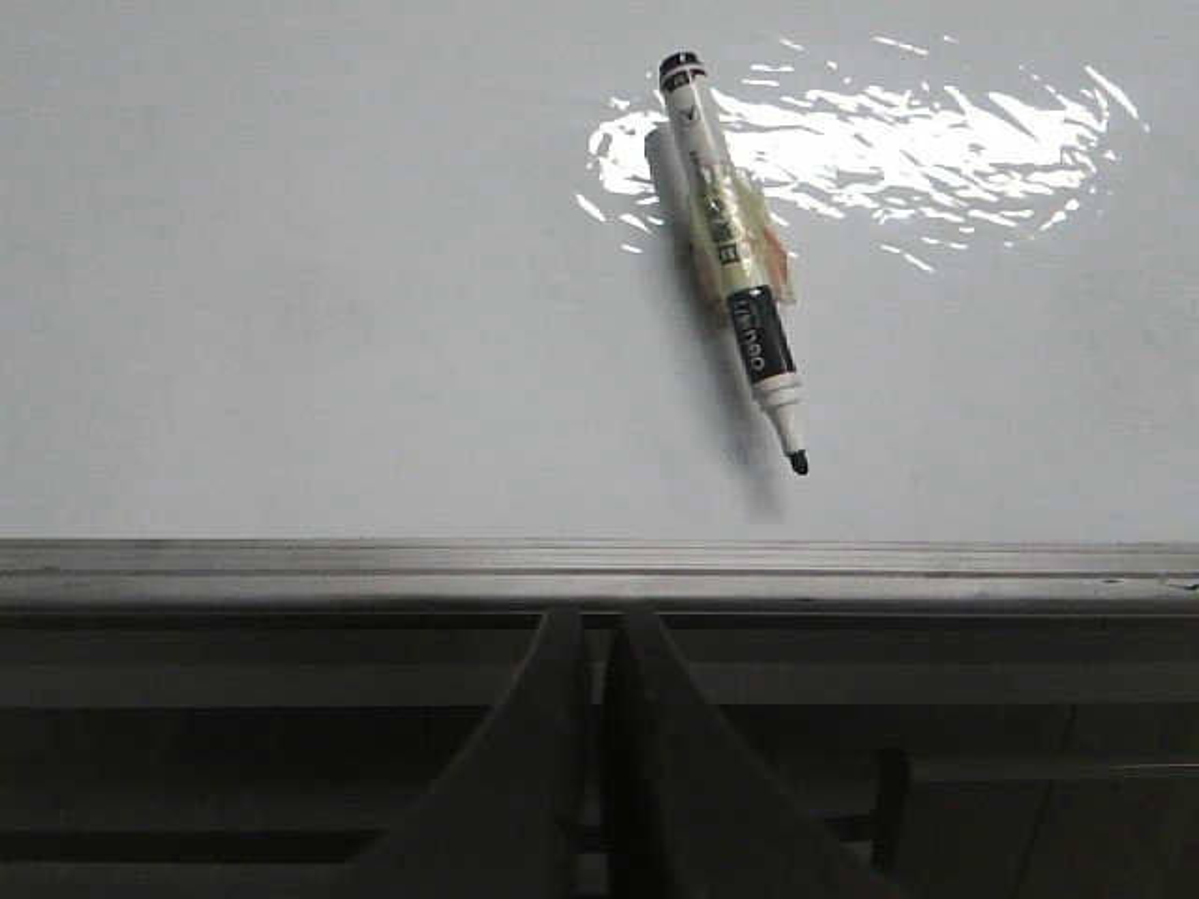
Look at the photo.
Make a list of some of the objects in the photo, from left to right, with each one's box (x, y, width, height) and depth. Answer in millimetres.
1. white black marker: [659, 52, 148, 422]; 280 mm
2. clear plastic tape: [689, 165, 107, 155]; 279 mm

